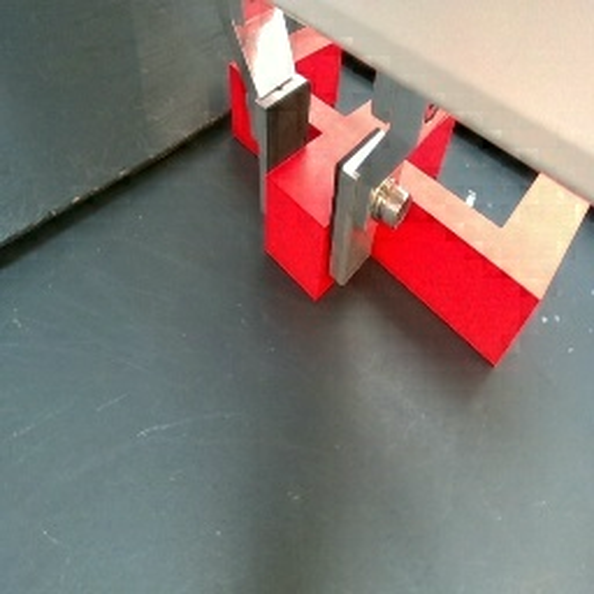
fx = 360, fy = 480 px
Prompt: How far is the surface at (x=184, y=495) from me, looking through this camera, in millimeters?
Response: About 109 mm.

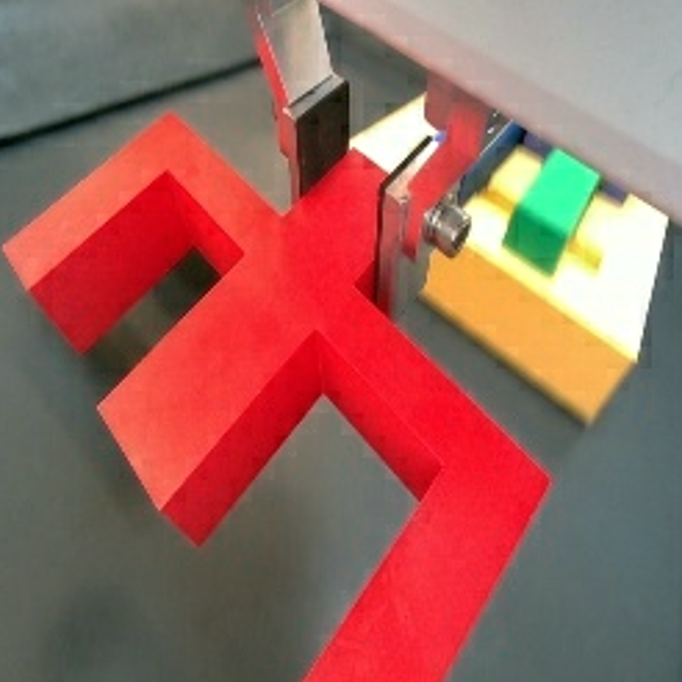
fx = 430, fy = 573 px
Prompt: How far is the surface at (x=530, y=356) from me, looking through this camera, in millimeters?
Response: About 305 mm.

